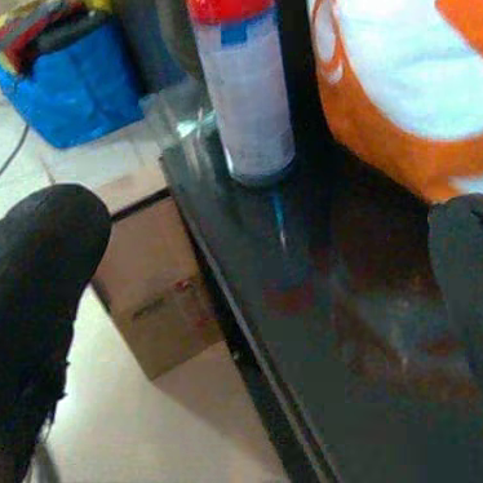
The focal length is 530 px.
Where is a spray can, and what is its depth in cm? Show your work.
Pixel: (238, 47)
Opposite edges: (199, 57), (280, 41)
Span in pixels = √((280 - 199)² + (57 - 41)²) = 83 px
Physical span ≈ 5.7 cm
Depth = focal length · physical span / span in pixels = 530 · 5.7 / 83 = 36.4 cm
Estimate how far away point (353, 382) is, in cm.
30.9
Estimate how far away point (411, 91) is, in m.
0.294
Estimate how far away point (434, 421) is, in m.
0.284
